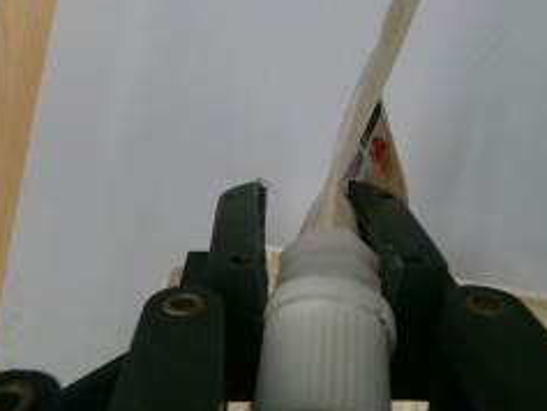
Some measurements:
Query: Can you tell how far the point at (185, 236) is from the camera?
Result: 0.37 meters
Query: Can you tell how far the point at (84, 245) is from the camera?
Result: 0.39 meters
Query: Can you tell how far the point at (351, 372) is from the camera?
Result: 0.07 meters
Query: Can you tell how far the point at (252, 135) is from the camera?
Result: 0.36 meters
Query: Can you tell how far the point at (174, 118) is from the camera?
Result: 0.38 meters
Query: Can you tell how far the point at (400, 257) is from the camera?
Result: 0.08 meters
